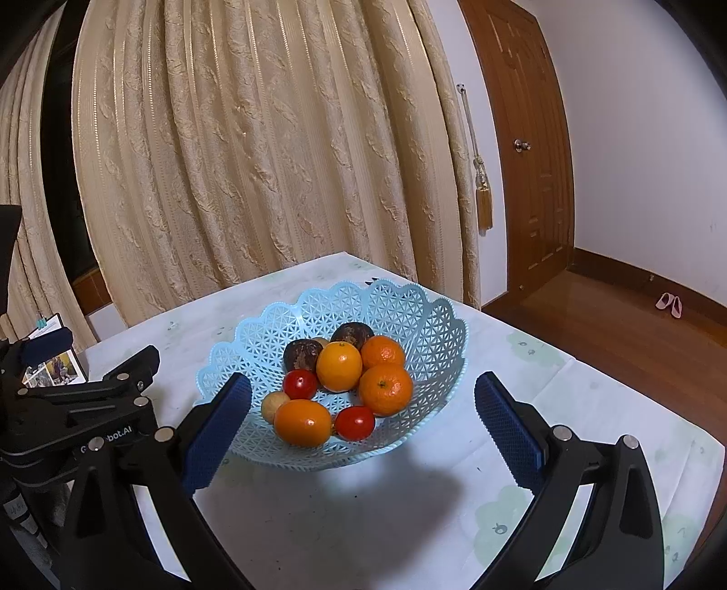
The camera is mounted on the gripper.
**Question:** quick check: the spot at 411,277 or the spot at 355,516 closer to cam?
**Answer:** spot at 355,516

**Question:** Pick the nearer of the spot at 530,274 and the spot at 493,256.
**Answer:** spot at 493,256

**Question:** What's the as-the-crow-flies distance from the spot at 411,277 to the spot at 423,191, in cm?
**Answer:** 29.1

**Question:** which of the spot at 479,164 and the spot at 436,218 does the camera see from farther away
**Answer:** spot at 479,164

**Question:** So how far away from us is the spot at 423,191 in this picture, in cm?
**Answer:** 83.8

